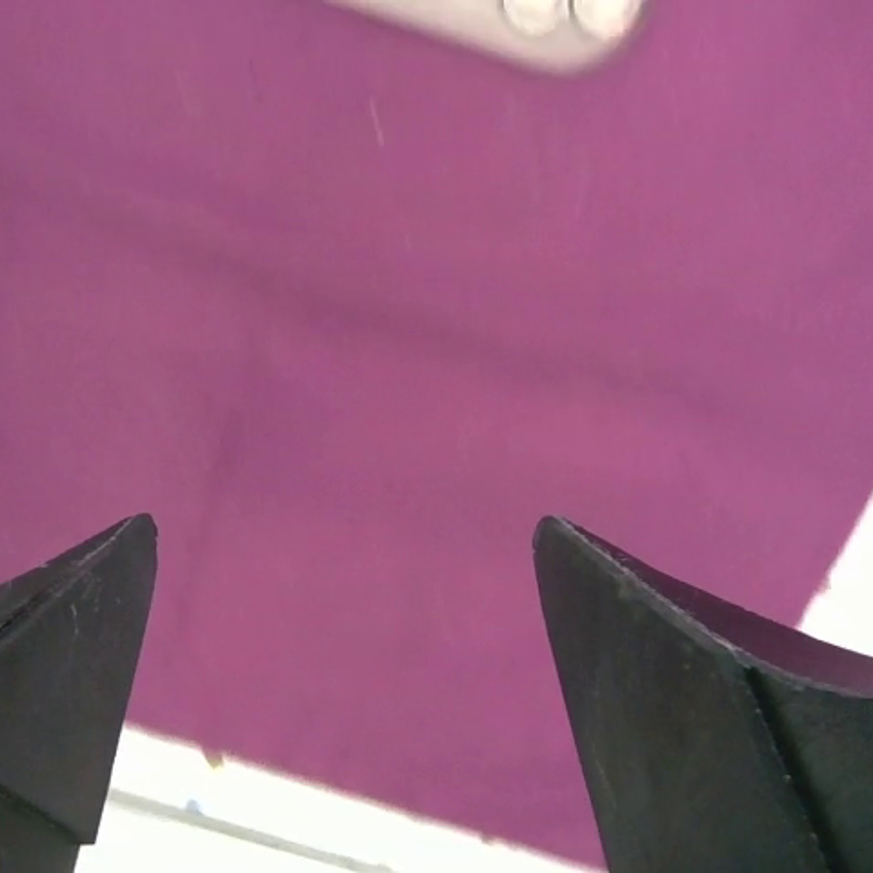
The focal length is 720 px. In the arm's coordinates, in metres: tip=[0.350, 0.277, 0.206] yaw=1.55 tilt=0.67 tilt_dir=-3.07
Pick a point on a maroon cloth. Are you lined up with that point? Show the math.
Maroon cloth: pixel (104, 259)
Spot straight below the gripper: (378, 403)
Gap right in the image ≈ -0.125 m
Gap up in the image ≈ 0.065 m
Image right, in the arm's axes = (cos(yaw), sin(yaw)) = (cos(1.55), sin(1.55)) = (0.021, 1.000)
Image up, in the arm's axes = (-sin(yaw), cos(yaw)) = (-1.000, 0.021)
Move = gap right * image right + gap up * image up = -0.125 * (0.021, 1.000) + 0.065 * (-1.000, 0.021) = (-0.068, -0.124) m
New position = tip + move = (0.350, 0.277) + (-0.068, -0.124) = (0.282, 0.153) m
Distance to move = sqrt((-0.068)^2 + (-0.124)^2) = 0.141 m
Lined up (within 0.02 m)? 0.141 >= 0.02, so no
